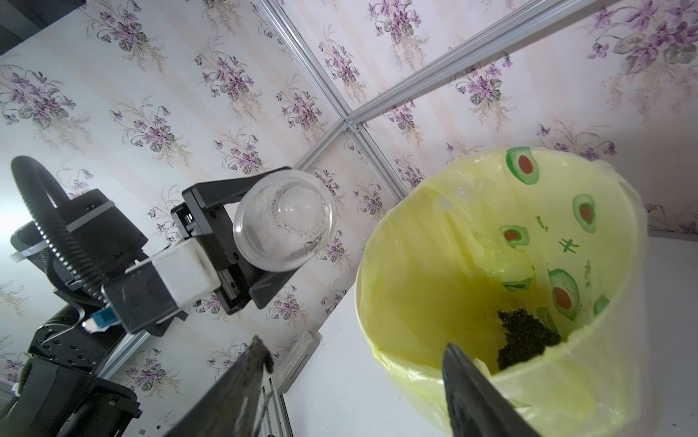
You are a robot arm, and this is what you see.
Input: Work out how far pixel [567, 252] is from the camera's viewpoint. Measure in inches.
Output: about 10.7 inches
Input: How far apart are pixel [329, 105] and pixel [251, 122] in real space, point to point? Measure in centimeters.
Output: about 25.1 centimeters
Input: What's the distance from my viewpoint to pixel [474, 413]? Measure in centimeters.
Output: about 6.5 centimeters
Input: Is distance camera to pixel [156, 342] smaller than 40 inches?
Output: yes
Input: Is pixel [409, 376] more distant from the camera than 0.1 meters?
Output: yes
